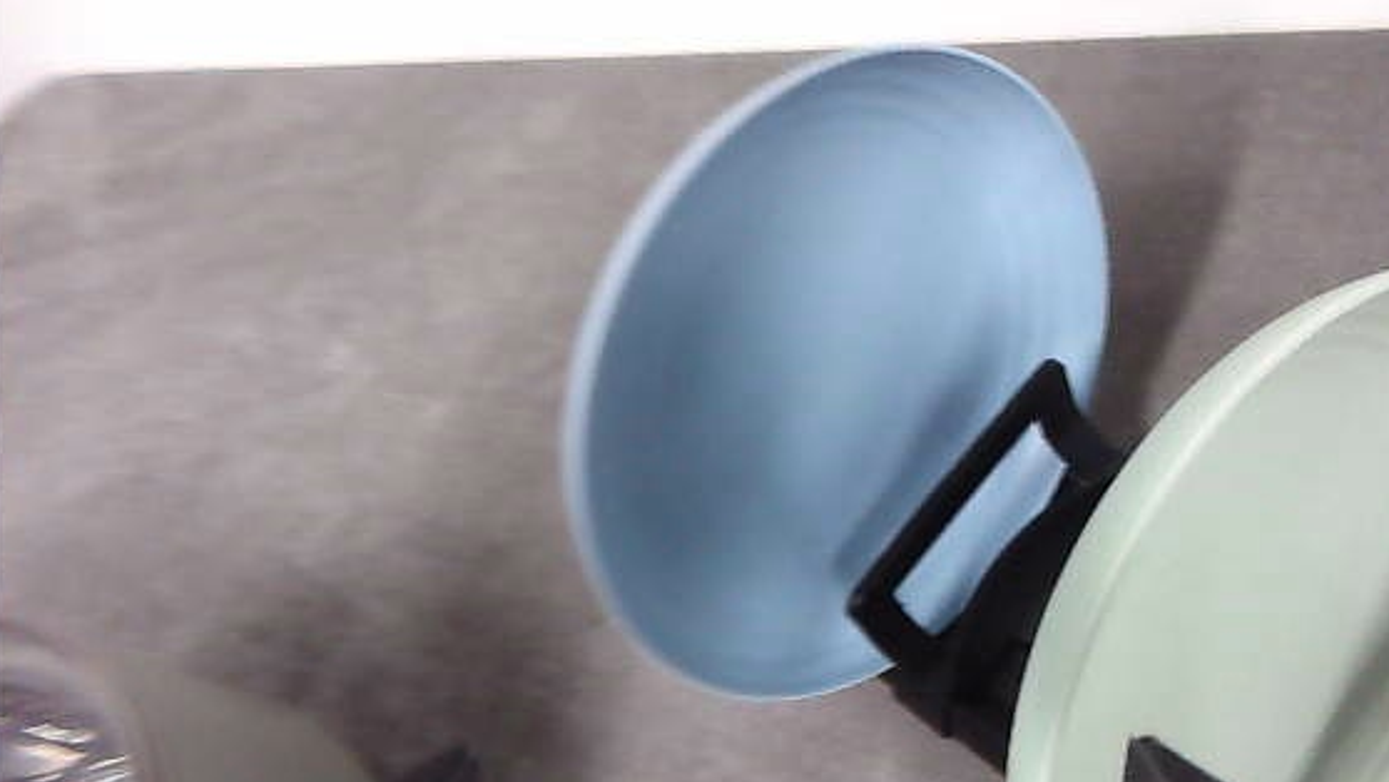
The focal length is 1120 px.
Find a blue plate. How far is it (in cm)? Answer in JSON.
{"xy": [862, 257], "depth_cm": 34.2}
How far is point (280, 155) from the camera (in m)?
0.676
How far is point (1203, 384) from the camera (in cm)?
21.8
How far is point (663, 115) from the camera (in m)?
0.582
